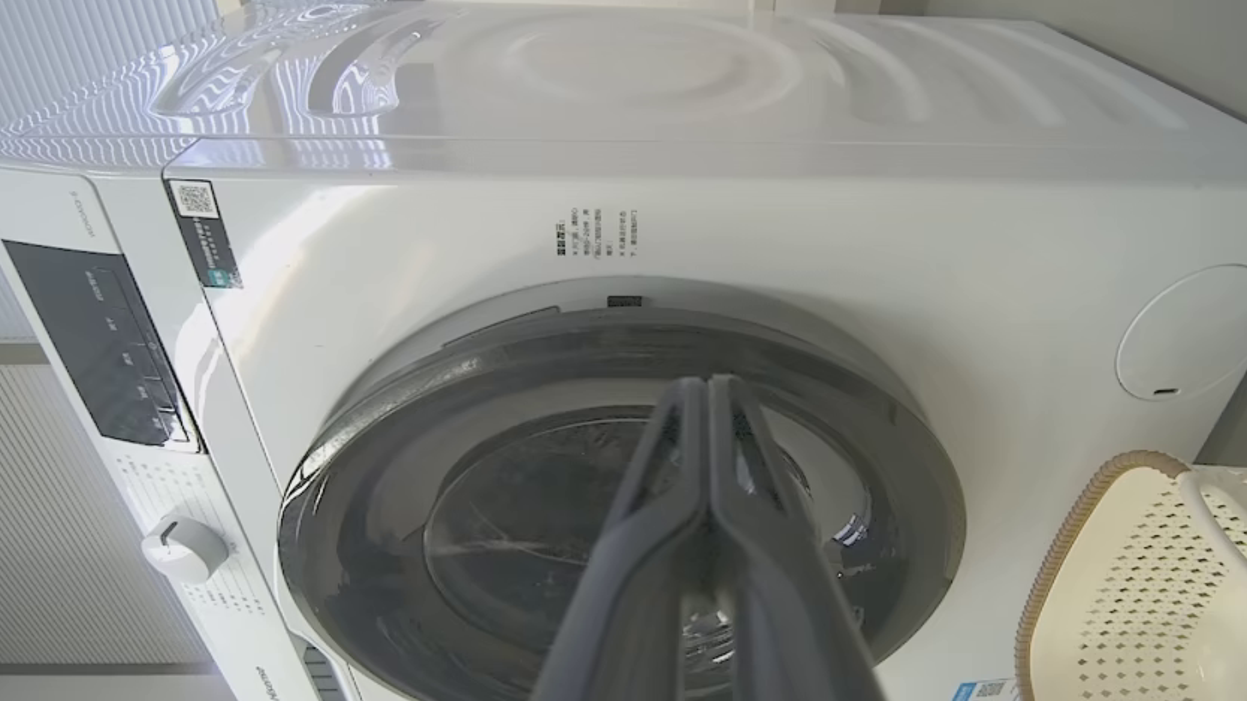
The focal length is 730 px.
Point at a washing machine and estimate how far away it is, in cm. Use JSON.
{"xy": [402, 224], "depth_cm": 37.6}
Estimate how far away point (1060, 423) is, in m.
0.503
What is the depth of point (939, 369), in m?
0.466
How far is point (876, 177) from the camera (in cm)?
38.3
